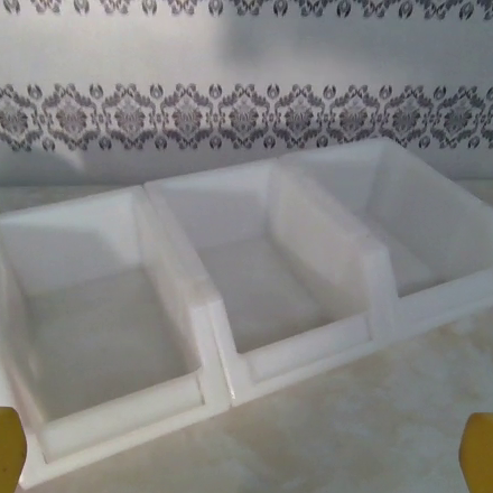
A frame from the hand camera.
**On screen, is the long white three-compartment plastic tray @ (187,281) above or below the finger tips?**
above

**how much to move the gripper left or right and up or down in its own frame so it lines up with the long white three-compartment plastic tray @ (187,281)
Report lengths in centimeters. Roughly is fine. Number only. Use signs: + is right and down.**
(-3, 5)

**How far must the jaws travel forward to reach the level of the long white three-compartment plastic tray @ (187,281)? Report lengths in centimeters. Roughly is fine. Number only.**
17

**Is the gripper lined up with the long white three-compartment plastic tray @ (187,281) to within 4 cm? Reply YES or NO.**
NO

